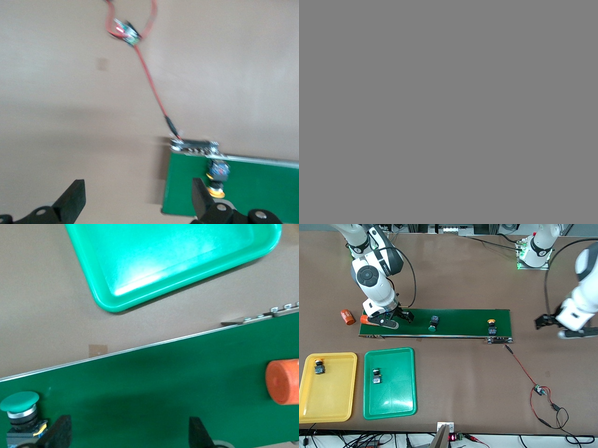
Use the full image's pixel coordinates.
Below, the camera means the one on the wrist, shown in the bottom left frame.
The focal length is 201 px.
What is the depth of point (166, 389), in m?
0.24
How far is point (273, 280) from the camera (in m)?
0.28
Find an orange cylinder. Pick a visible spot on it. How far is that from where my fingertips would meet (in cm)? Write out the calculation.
Where the fingertips would meet: at (131, 421), depth ≈ 16.4 cm
Orange cylinder: at (289, 381), depth ≈ 19.1 cm
Forward = object depth − fingertip depth = 19.1 − 16.4 = 2.7 cm
Right of the fingertips ≈ 15.0 cm
Down from the fingertips ≈ -2.8 cm
Total distance = √(forward² + right² + down²) = √(2.7² + 15.0² + (-2.8)²) = 15.5 cm
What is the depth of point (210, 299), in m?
0.28
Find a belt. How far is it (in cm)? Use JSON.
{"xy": [118, 405], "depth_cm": 24.1}
